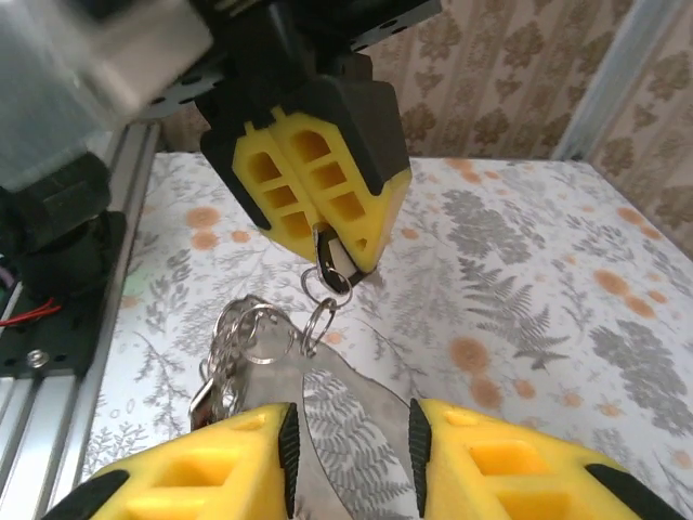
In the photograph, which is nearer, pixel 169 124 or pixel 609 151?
pixel 169 124

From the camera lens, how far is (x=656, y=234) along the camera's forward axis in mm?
604

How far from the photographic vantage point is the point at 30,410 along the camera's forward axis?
1.029 feet

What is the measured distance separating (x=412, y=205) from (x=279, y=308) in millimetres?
249

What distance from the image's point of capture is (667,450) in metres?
0.361

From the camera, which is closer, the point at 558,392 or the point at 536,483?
the point at 536,483

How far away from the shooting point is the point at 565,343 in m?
0.431

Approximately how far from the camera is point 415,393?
0.367 metres

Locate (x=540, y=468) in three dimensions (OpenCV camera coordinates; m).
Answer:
(0.030, 0.033, 0.066)

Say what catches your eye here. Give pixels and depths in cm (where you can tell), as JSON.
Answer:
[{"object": "aluminium rail", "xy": [93, 403], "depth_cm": 32.3}, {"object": "flat black key", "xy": [338, 265], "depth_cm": 14.4}, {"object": "thin wire keyring", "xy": [225, 364]}]

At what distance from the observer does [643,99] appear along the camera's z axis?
675 millimetres

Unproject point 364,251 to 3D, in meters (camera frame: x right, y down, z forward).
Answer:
(0.005, -0.003, 0.148)

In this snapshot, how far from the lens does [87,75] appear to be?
0.063m

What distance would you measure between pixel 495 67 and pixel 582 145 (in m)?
0.248

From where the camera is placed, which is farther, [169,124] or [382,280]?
[169,124]

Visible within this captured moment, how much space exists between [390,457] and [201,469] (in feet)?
0.931

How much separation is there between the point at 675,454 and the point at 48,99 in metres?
0.480

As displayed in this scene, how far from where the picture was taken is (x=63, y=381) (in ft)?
1.090
